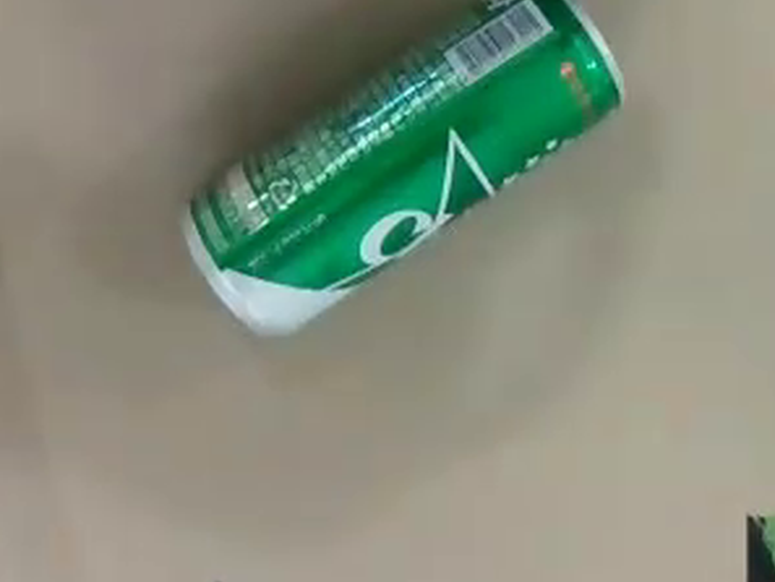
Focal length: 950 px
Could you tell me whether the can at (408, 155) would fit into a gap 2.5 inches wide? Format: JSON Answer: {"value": true}
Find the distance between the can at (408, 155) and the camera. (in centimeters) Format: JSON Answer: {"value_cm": 26.0}
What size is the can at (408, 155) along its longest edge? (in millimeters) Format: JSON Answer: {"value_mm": 131}
